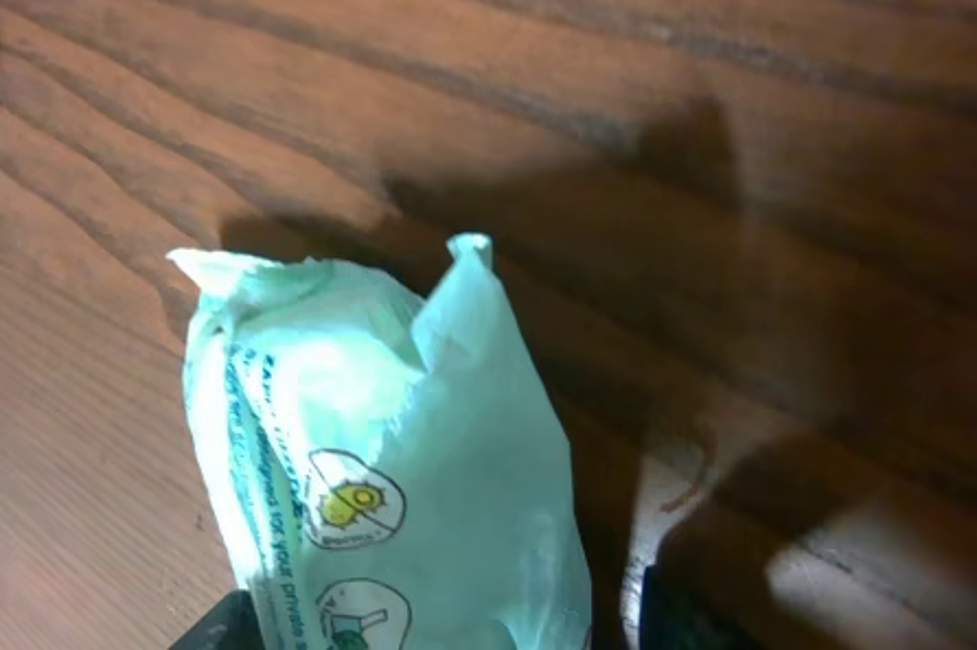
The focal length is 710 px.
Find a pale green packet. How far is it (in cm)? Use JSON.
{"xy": [382, 447], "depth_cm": 7.2}
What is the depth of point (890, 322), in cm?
7.5
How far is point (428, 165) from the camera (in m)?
0.10
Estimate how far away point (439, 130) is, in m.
0.10
